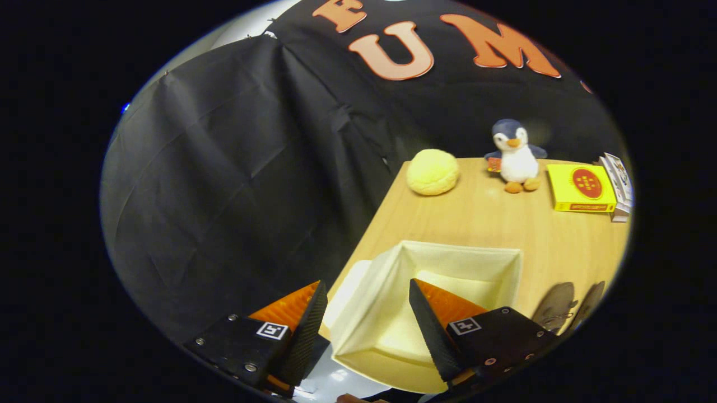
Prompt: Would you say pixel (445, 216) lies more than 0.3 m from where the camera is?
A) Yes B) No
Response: A) Yes

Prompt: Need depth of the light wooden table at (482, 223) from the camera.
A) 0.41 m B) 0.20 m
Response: A) 0.41 m

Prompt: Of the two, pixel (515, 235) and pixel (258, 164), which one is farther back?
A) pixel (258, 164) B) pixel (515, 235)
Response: A) pixel (258, 164)

